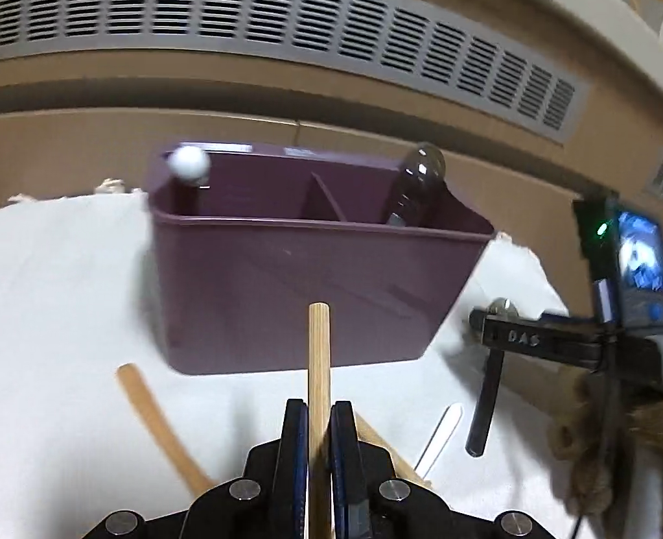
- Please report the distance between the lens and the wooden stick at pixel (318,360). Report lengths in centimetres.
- Its depth is about 11.4 centimetres.
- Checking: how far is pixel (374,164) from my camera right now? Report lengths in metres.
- Approximately 0.255 metres.
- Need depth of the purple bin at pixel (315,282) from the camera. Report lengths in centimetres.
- Roughly 19.1 centimetres from the viewpoint.
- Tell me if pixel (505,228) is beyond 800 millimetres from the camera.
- No.
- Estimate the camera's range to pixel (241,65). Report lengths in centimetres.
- Somewhere near 28.3 centimetres.
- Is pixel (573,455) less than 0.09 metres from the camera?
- No.
